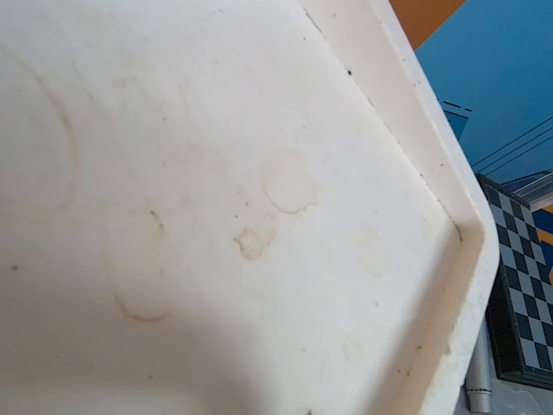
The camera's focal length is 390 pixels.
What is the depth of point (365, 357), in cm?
13.8
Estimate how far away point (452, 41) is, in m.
0.390
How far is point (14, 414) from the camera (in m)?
0.079
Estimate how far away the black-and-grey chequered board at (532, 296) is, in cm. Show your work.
Actual size ≈ 30.0 cm
Edge pixels: (507, 194), (551, 373)
Apparent size = √((551 − 507)² + (373 − 194)²) = 184 px
Depth = focal length × actual size ÷ apparent size = 390 × 30.0 ÷ 184 = 63.6 cm
